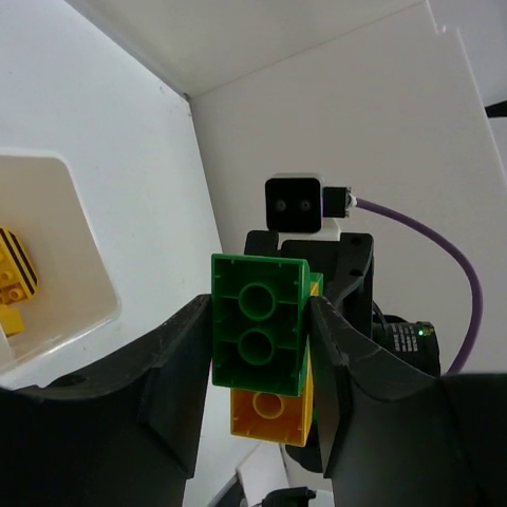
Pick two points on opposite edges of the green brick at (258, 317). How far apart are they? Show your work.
Actual size: about 4.5 cm
Opposite edges: (255, 390), (262, 257)
Size in pixels = sqrt((262 - 255)^2 + (390 - 257)^2) = 133 px
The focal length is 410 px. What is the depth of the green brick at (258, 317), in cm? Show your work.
Depth = focal length * actual size / size in pixels = 410 * 4.5 / 133 = 13.9 cm
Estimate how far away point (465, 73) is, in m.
0.75
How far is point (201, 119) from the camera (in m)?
0.89
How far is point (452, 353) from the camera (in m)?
0.73
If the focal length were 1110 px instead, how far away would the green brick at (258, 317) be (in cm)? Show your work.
Depth = focal length * actual size / size in pixels = 1110 * 4.5 / 133 = 37.6 cm
